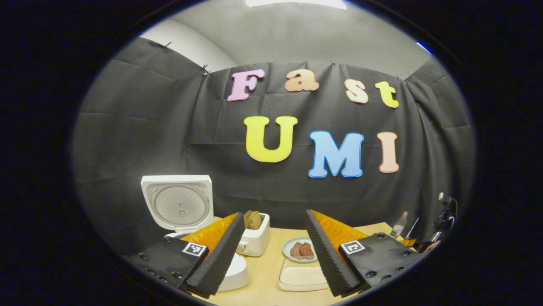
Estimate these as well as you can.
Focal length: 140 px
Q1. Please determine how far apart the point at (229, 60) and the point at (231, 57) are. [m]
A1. 0.166

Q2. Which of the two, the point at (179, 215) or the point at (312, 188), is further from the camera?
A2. point at (312, 188)

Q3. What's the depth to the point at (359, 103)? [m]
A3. 0.699

